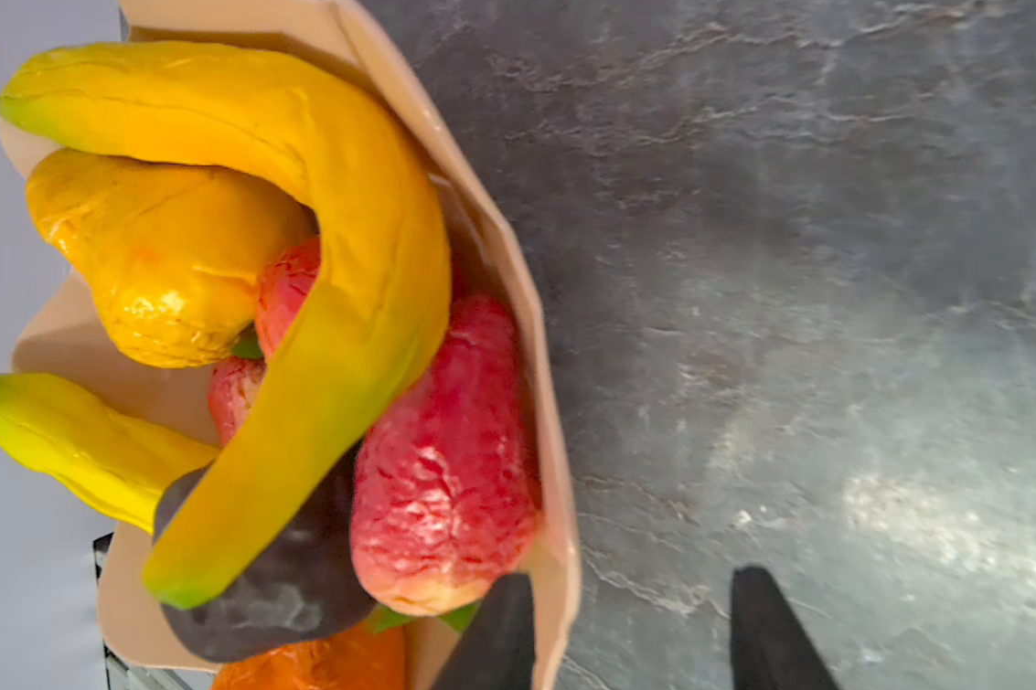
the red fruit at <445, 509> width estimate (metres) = 0.037
